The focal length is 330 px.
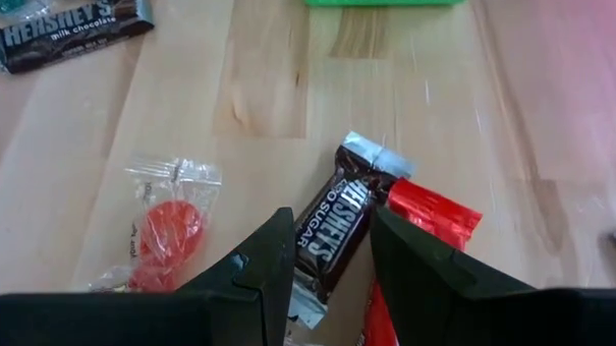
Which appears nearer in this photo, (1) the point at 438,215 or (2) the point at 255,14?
(1) the point at 438,215

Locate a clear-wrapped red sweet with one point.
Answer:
(168,232)

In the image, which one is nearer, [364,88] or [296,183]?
[296,183]

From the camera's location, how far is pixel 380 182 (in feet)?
0.42

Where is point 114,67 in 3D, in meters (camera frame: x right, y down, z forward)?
(-0.097, -0.053, 0.164)

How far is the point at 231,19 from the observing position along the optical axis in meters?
0.18

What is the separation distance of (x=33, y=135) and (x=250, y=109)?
3.88 inches

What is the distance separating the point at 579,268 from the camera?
0.13 meters

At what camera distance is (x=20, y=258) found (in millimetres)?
127

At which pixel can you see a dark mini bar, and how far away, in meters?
[343,230], 0.124 meters

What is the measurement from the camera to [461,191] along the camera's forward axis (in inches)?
5.55

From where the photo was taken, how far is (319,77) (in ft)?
0.54

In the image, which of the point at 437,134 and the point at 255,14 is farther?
the point at 255,14

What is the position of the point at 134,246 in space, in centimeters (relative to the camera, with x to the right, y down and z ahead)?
(-6.6, 2.8, 12.6)

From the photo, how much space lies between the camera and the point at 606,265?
0.426 ft

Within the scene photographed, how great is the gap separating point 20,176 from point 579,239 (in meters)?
0.23

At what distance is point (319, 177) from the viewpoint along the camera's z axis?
142mm

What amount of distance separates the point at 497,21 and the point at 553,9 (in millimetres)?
37

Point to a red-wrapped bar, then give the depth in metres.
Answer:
(432, 217), 0.124 metres

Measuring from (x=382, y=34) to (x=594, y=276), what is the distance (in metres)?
0.14
